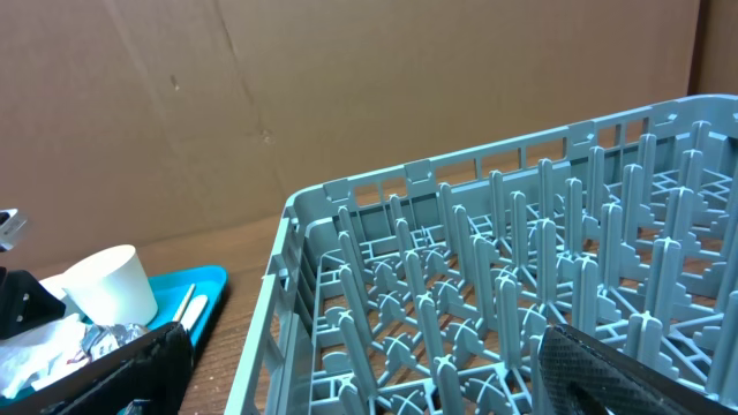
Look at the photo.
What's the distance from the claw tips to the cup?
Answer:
roughly 40.7 cm
